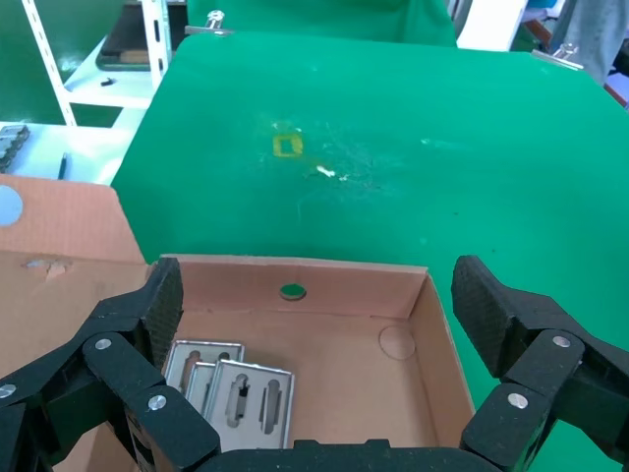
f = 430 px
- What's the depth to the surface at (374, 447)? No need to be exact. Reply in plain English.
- It's about 7 cm away.
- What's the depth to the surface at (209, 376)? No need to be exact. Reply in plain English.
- It's about 25 cm away.
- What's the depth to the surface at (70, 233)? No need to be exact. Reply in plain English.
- It's about 25 cm away.
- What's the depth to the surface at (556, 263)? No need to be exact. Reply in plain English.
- It's about 37 cm away.
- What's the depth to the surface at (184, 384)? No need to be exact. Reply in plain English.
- It's about 25 cm away.
